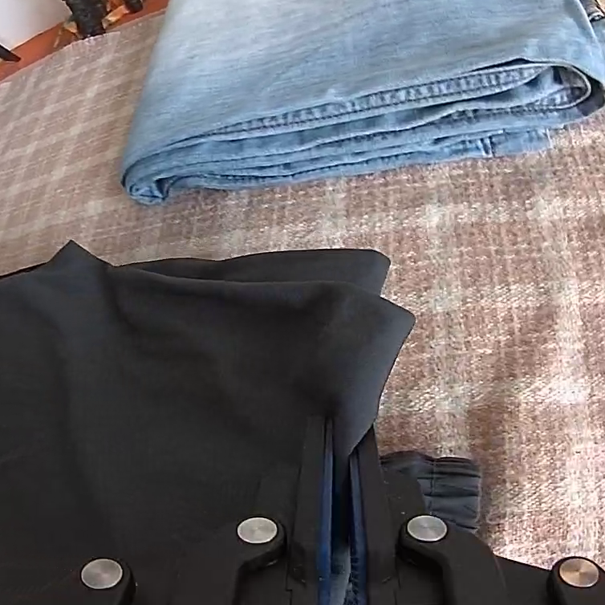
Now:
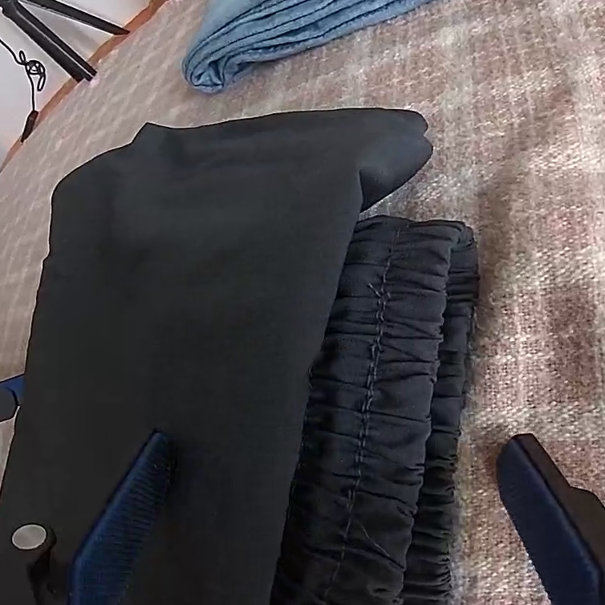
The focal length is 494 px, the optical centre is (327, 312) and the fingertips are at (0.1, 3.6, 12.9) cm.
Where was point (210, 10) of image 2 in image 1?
[151, 96]
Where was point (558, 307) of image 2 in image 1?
[540, 526]
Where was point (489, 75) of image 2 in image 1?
[478, 280]
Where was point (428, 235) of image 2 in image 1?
[454, 473]
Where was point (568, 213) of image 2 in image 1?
[551, 450]
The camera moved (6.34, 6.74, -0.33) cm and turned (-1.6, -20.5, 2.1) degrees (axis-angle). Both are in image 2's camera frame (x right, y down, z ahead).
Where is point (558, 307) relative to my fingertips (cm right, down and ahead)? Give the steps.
Match in image 1: (540, 526)
Lens distortion: too large to triangulate
Depth by eye: about 12.0 cm
Right of the camera: about 6.1 cm
Down from the camera: about -0.1 cm
Offset = (right, down, depth) - fingertips = (6.1, -0.1, 12.0) - (0.1, 3.6, 12.9) = (6.0, -3.7, -0.9) cm
If I closed now, would that point be between the fingertips? no
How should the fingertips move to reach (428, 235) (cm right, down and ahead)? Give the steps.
Match in image 1: (454, 473)
Lens distortion: significant, but it mostly cancels in the depth
Without the rotation = (454, 473) rotated by (1.6, 20.5, -2.1) degrees = (677, 476)
Disparity in x = 677 - 428 = 249 px
Pixels from centre = 677 - 327 = 350 px
Depth = (focal length * move right - pixels from centre * move ahead) / disparity = (494 * 6.34 - 350 * (-0.33)) / 249 = (3131.96 - (-115.5)) / 249 = 3247.46 / 249 = 13.0 cm
Right of the camera = (x - centre x) * depth / focal length = (428 - 327) * 13.0 / 494 = 2.7 cm
Down from the camera = (y - centre y) * depth / focal length = (235 - 312) * 13.0 / 494 = -2.0 cm
Offset = (right, down, depth) - fingertips = (2.7, -2.0, 13.0) - (0.1, 3.6, 12.9) = (2.6, -5.6, 0.1) cm
If I closed now, would that point be between the fingertips? no
